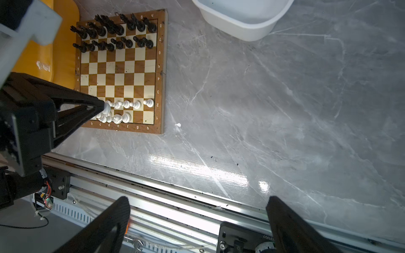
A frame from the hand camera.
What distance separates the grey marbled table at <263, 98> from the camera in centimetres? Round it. 26 centimetres
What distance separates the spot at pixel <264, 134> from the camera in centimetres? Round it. 26 centimetres
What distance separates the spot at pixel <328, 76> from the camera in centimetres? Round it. 23 centimetres
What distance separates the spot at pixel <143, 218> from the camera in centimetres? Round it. 33 centimetres
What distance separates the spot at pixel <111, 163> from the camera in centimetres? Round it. 35 centimetres
